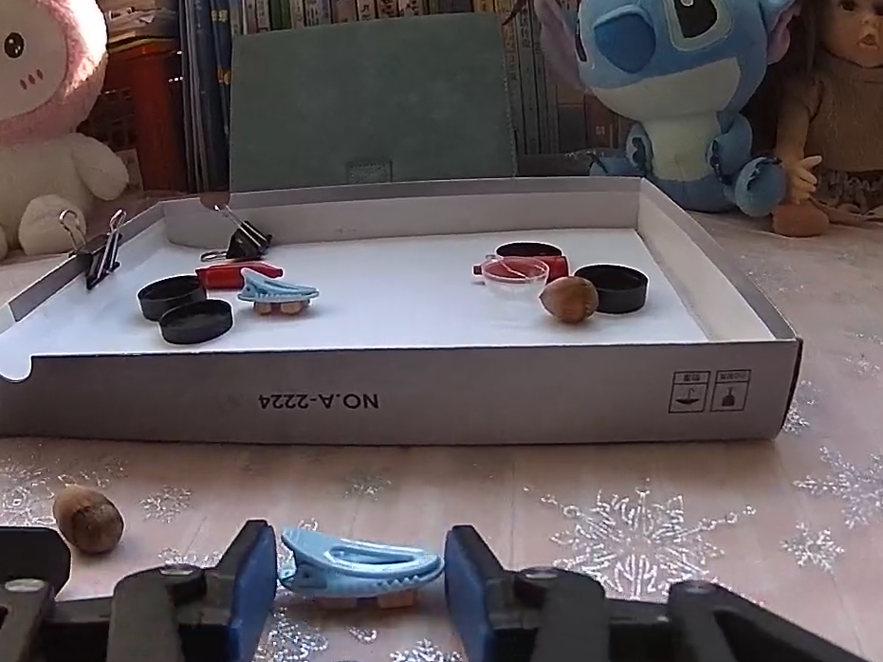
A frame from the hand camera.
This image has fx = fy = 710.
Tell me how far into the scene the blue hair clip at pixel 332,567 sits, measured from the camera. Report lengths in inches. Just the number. 5.9
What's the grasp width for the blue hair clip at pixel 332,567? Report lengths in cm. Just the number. 1.3
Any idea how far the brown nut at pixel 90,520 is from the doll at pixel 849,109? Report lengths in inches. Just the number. 20.6
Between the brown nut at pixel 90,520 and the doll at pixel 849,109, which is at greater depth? doll
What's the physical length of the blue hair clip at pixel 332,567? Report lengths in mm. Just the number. 30
